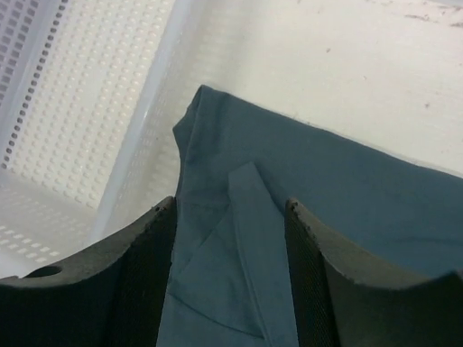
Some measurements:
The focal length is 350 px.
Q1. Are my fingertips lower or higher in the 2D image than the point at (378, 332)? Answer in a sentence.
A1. In the 2D image, the fingertips appear higher than the point at (378, 332).

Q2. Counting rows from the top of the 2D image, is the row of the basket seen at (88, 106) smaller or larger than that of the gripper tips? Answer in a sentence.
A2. The row number is smaller for the basket seen at (88, 106).

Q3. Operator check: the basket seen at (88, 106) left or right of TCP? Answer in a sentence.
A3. Horizontally, the basket seen at (88, 106) is offset from the gripper to the left.

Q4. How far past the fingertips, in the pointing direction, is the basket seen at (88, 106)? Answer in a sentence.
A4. Looking down the gripper's axis, the fingertips are behind the basket seen at (88, 106) by 23.0 cm.

